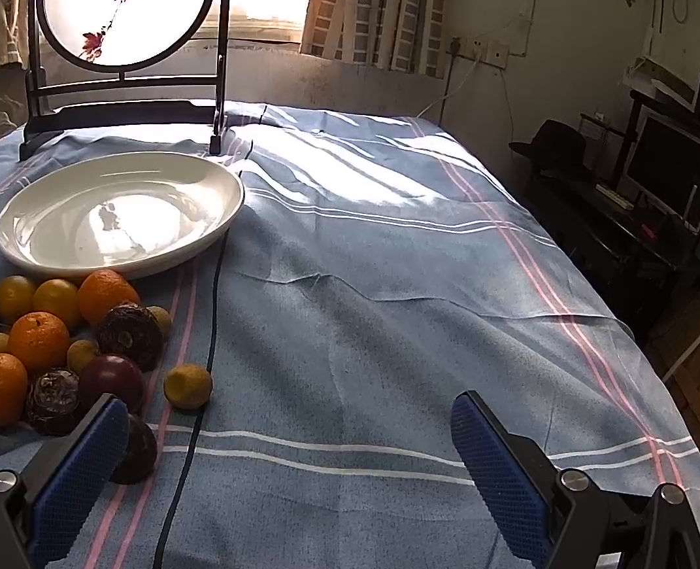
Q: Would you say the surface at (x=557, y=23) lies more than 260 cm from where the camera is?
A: no
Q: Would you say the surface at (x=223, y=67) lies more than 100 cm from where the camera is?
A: no
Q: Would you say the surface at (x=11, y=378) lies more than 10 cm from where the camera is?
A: yes
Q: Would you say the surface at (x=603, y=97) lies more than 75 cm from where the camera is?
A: yes
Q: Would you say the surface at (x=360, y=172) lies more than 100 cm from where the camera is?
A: no
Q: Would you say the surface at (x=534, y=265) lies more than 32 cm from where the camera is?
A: yes
